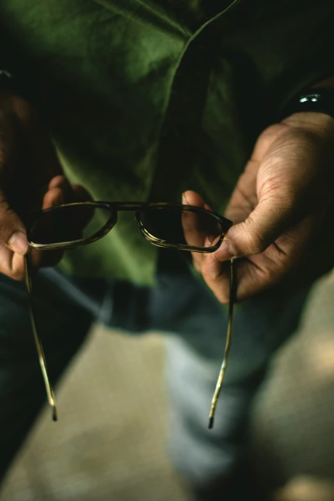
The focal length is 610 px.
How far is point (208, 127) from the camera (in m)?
0.418
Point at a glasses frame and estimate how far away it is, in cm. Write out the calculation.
Pixel: (153, 241)
Edges: (26, 278), (231, 260)
Span in pixels = sqrt((231 - 26)^2 + (278 - 260)^2) = 206 px
Real span: about 12.9 cm
Distance from the camera = focal length * real span / span in pixels = 610 * 12.9 / 206 = 38.2 cm
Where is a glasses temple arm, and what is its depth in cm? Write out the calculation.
Pixel: (226, 346)
Edges: (212, 427), (233, 260)
Span in pixels = sqrt((233 - 212)^2 + (427 - 260)^2) = 168 px
Real span: about 11.2 cm
Distance from the camera = focal length * real span / span in pixels = 610 * 11.2 / 168 = 40.7 cm
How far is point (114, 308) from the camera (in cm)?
49.4
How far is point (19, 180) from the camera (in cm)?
40.3
